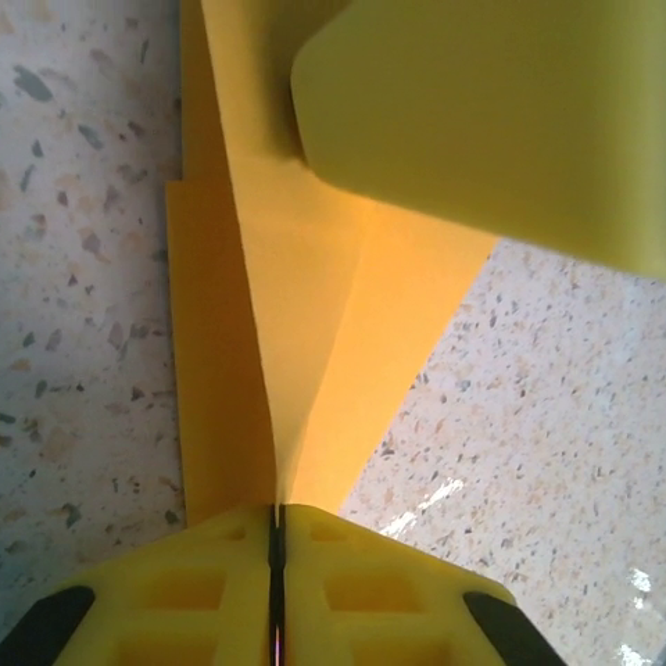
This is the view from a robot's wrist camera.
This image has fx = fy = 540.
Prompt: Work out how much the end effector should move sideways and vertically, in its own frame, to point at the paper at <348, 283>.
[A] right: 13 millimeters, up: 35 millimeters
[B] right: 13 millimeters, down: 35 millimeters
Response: A

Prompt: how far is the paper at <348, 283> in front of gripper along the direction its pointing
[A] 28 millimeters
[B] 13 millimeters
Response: A

